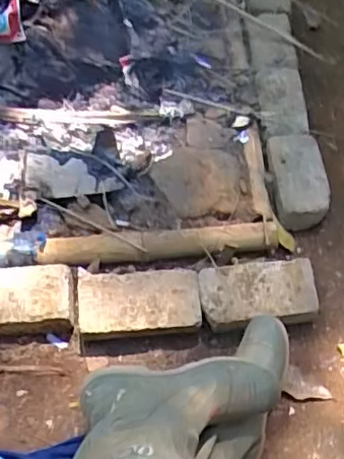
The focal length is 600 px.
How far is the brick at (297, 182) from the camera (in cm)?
120.8
